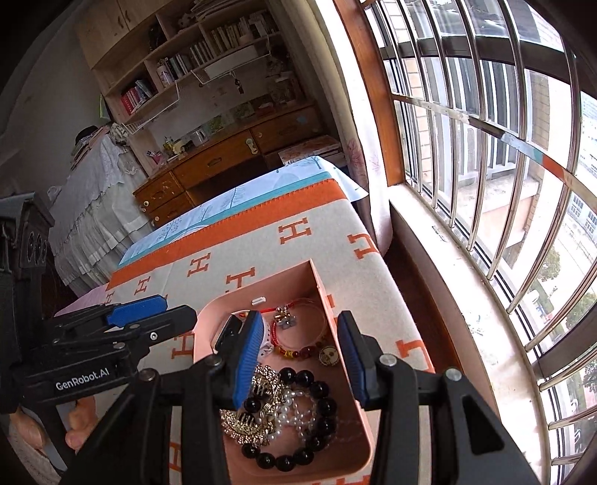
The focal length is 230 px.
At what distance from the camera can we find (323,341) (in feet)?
0.626

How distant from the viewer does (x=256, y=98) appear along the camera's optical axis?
1265mm

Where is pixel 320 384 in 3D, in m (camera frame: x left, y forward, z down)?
(-0.016, 0.153, 0.096)

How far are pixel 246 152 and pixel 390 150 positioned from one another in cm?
69.0

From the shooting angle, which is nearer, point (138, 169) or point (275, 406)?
point (275, 406)

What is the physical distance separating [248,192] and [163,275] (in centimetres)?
25.8

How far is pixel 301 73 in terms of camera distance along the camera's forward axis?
3.091 feet

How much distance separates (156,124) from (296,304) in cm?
180.9

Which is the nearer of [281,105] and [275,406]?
[275,406]

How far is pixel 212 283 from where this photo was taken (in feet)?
1.032

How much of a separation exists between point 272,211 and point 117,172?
4.636ft

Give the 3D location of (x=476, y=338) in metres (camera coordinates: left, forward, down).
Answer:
(-0.430, 0.403, 0.199)

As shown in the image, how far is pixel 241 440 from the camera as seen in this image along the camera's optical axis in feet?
0.436

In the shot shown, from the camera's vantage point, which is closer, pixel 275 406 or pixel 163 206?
pixel 275 406

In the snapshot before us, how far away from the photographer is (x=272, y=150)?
1051 mm

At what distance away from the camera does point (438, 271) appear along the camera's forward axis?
58.1 centimetres

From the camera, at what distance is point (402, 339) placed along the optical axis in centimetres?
17.1
